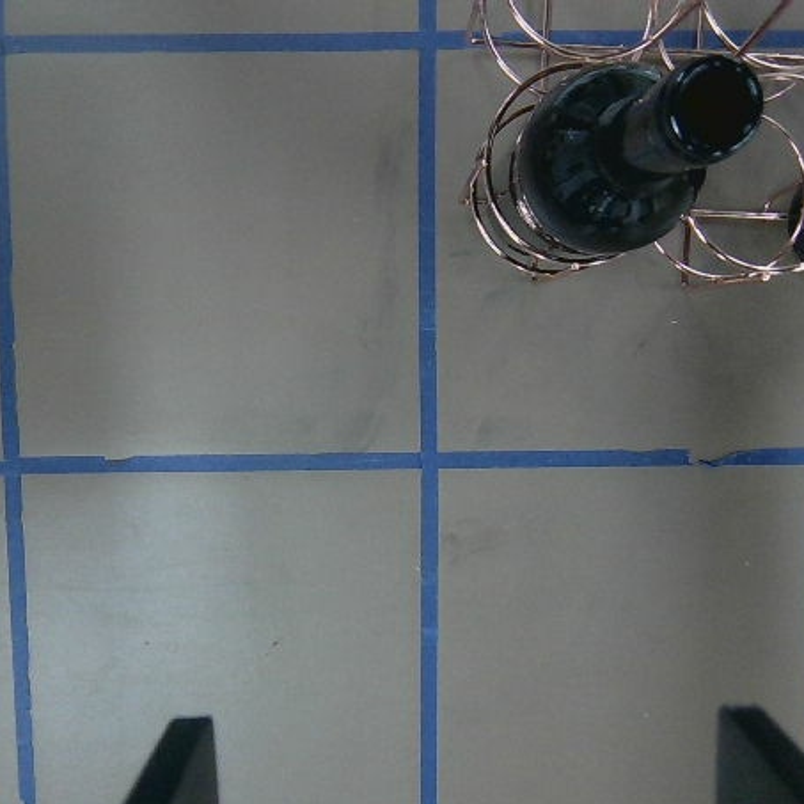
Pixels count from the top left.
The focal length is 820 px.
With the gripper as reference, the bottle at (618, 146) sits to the right.
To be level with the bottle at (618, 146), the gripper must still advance 124 mm.
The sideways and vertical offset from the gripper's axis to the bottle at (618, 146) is 60 mm right and 140 mm up.
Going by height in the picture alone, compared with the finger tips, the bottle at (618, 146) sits higher.
